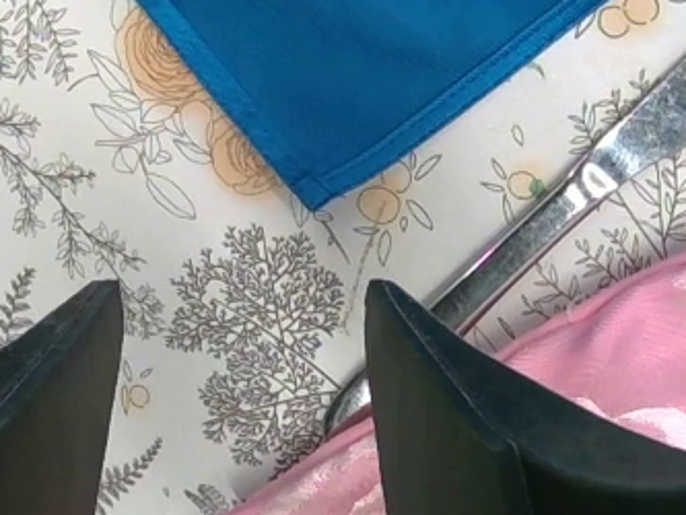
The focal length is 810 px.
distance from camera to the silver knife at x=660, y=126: 23.2 cm.
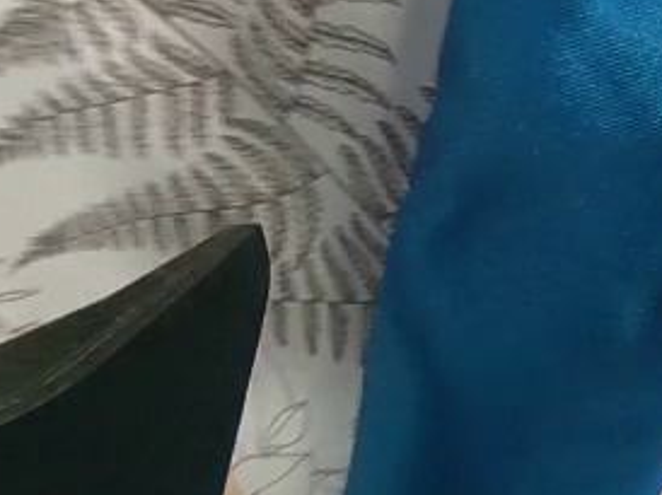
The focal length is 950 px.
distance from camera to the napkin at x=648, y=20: 13.0 cm.
